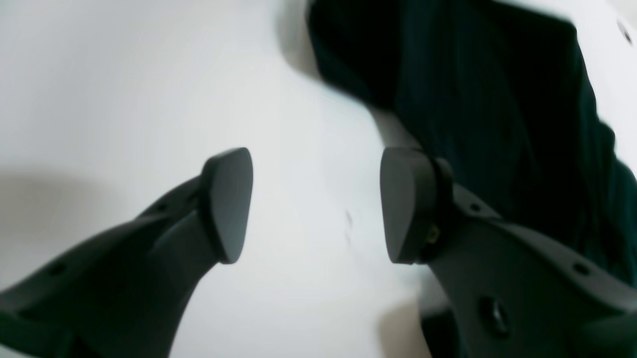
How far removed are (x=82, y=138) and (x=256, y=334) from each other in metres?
0.193

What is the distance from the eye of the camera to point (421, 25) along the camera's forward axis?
26.3cm

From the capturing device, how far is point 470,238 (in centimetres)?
7.3

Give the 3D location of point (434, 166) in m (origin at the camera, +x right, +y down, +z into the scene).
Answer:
(0.034, -0.005, 0.082)

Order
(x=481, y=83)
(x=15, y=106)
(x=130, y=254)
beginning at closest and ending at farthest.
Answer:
(x=130, y=254)
(x=15, y=106)
(x=481, y=83)

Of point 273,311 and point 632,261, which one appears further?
point 632,261

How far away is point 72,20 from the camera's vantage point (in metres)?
0.216

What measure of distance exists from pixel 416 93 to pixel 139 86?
0.804ft

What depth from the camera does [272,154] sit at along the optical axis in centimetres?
23.5

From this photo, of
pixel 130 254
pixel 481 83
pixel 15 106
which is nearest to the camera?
pixel 130 254

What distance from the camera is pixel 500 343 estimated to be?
0.064 m

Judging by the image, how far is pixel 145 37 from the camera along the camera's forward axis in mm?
229

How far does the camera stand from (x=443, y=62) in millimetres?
271

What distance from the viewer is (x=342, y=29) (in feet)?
0.849

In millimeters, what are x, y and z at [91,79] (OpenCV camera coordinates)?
(-182, -80, 209)

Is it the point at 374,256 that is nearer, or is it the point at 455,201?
the point at 455,201

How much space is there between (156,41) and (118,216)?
0.495 ft

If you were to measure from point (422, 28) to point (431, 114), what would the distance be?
0.277ft

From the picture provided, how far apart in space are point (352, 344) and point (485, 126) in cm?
24.5

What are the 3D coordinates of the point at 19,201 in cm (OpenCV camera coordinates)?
(-20.5, 1.3, 17.8)

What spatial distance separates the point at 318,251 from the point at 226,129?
12.9 centimetres

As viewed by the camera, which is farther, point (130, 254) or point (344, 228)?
point (344, 228)

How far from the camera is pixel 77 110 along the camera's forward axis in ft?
0.661
